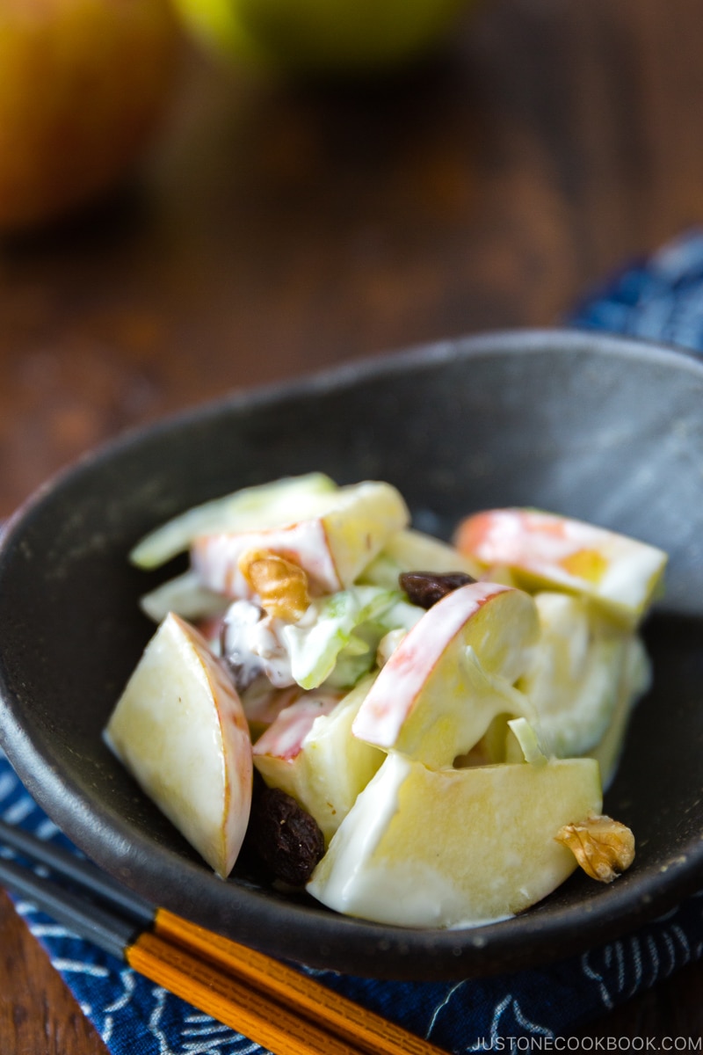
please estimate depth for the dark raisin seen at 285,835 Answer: approx. 27.2 cm
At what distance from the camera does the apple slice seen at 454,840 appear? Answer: approx. 26.3 cm
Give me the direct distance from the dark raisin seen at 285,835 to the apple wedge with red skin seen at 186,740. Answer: approx. 2.3 cm
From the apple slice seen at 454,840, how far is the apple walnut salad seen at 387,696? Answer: approx. 2.5 cm
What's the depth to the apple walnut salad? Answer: approx. 26.6 cm
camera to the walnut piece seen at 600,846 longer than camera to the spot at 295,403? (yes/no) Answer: no
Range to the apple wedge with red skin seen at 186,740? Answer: approx. 28.0 cm
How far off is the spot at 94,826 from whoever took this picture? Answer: approx. 25.9 cm
